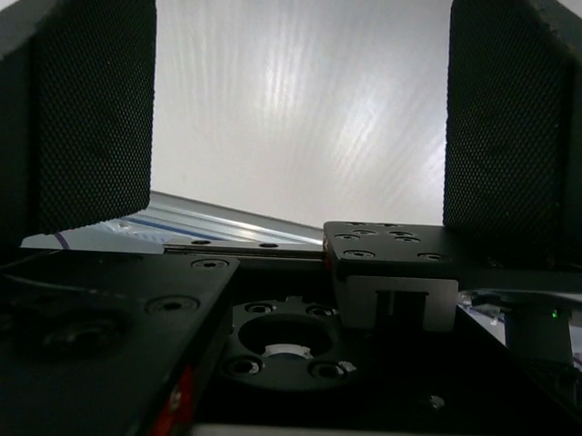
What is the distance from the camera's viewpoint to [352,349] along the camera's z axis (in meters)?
0.08

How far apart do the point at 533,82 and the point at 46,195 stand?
0.396ft

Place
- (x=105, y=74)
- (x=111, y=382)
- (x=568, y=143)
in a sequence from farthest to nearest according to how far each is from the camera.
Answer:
(x=105, y=74) > (x=568, y=143) > (x=111, y=382)

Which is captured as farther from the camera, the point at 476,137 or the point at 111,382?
the point at 476,137

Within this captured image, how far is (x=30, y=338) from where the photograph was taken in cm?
5.3

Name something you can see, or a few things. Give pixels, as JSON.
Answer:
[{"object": "metal rail", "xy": [182, 226]}]

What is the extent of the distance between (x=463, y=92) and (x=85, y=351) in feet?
0.40

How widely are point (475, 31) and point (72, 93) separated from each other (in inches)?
4.49

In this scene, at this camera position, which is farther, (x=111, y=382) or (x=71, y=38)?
(x=71, y=38)

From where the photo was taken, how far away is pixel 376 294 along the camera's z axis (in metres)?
0.08

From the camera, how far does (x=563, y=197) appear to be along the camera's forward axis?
0.08 metres

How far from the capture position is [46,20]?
0.260 ft

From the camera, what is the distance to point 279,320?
0.287 ft

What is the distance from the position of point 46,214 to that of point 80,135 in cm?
2.3

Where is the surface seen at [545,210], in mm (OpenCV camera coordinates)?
(58, -2, 81)

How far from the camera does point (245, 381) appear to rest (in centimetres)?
6.6

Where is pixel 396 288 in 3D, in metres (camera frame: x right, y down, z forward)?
(0.023, 0.015, 0.079)

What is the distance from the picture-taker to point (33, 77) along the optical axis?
7.9 cm
